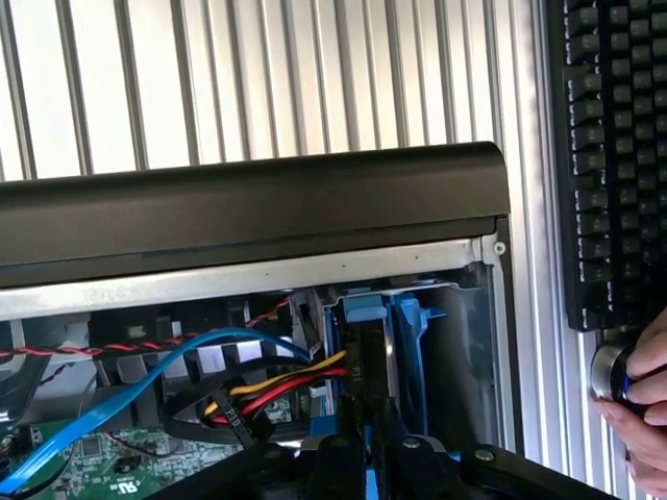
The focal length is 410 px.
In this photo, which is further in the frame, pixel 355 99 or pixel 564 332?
pixel 564 332

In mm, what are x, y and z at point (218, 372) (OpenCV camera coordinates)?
(-60, 62, 215)

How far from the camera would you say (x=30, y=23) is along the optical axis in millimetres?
290

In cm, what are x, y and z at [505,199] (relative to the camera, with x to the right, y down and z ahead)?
(6.6, -2.1, 15.6)

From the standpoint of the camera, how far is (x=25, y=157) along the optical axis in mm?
296

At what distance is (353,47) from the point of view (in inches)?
12.47

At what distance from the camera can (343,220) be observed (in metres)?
0.150

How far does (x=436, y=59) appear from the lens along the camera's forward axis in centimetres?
32.5

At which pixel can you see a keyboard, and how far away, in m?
[614, 156], 0.311 m

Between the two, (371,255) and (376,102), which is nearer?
(371,255)

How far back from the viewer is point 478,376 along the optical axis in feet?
0.631

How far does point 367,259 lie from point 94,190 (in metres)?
0.101

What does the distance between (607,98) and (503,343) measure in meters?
0.255

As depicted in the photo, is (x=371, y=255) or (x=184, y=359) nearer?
(x=371, y=255)

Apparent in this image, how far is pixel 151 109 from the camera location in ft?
0.995

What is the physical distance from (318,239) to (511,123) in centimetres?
25.9

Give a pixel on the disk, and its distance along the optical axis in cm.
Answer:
(367, 360), 17.2 cm

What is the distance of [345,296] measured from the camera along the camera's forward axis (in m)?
0.169

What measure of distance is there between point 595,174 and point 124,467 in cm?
41.4
